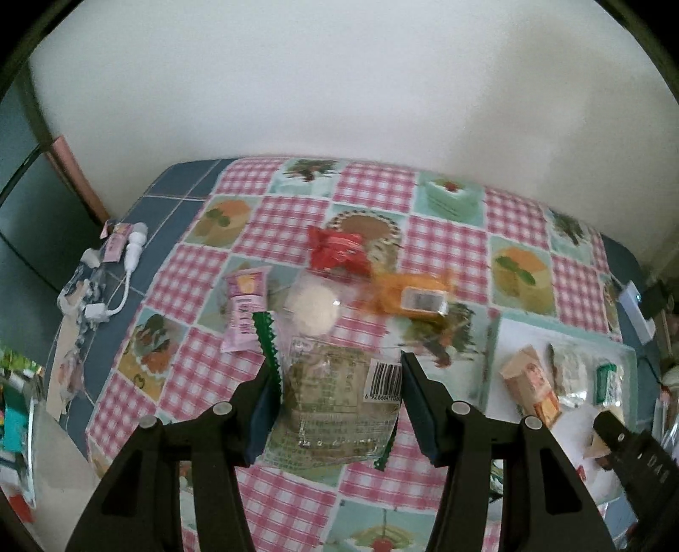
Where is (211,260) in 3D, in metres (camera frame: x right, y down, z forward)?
(-0.201, -0.048, 0.376)

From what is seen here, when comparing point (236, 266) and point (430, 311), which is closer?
point (430, 311)

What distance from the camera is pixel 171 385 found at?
278mm

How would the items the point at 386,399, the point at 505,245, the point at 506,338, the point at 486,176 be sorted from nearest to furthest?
the point at 386,399 < the point at 506,338 < the point at 505,245 < the point at 486,176

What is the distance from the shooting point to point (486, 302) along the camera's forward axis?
0.982 feet

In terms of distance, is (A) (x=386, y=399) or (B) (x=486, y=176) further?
(B) (x=486, y=176)

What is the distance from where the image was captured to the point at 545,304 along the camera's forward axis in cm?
28.5

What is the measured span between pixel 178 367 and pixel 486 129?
590mm

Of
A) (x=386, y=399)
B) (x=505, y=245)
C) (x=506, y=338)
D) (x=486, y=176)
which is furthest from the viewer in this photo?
(x=486, y=176)

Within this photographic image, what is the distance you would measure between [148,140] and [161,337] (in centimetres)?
65.7

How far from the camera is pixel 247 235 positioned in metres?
0.395

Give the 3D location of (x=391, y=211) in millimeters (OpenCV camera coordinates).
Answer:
(81, -122, 381)

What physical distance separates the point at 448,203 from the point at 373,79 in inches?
9.56

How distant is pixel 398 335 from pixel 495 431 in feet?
0.762

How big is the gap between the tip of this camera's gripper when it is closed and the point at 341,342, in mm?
165

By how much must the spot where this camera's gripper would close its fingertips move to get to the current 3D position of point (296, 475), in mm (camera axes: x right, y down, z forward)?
(-43, 157, 90)

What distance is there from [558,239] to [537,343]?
213 millimetres

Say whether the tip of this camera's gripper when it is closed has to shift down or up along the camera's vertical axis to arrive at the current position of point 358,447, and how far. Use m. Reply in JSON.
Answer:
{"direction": "down", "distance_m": 0.027}

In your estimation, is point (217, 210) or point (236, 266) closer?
point (236, 266)

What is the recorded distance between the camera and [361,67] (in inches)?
11.97

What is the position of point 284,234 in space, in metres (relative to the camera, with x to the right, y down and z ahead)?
(-0.082, -0.088, 0.388)

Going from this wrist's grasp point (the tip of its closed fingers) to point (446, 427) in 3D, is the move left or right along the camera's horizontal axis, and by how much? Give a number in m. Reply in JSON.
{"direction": "right", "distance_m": 0.033}

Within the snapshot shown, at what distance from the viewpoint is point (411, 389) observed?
0.297 ft

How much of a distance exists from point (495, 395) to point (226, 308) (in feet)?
1.158

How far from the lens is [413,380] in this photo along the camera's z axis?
90 mm

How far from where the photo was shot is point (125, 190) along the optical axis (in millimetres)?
784

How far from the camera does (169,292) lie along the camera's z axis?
355 millimetres
